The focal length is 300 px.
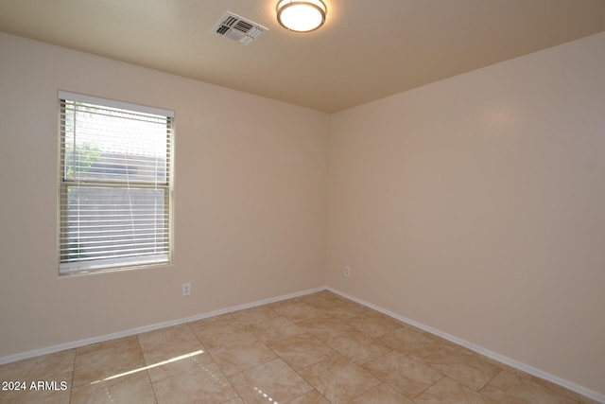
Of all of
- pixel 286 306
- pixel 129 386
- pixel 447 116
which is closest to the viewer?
pixel 129 386

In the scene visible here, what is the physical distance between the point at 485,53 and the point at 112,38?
2.81 meters

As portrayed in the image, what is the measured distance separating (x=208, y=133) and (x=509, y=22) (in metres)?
2.61

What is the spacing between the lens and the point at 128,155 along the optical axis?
2730 mm

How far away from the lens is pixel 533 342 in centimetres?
228

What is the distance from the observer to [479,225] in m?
2.59

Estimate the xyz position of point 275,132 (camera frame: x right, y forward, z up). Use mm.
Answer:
(-325, 3590, 832)

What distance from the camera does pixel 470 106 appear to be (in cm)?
264

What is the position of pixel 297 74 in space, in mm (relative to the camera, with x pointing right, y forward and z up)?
(-48, 2758, 1182)

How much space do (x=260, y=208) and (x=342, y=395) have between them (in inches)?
82.1

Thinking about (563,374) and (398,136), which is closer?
(563,374)

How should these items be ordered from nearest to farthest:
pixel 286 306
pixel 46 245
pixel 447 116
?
pixel 46 245, pixel 447 116, pixel 286 306

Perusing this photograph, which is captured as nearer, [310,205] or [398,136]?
[398,136]

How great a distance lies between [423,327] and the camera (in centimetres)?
298

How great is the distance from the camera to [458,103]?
8.94 ft

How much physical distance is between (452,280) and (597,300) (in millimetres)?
978

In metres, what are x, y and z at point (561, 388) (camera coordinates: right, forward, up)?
(1.83, 2.11, -1.32)

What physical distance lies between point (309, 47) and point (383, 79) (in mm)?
932

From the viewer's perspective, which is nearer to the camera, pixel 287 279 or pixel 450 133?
pixel 450 133

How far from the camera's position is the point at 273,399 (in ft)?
6.32

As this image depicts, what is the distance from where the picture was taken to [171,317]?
9.64 feet

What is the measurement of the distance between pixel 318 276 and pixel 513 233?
7.89 feet

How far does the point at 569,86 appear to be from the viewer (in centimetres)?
212
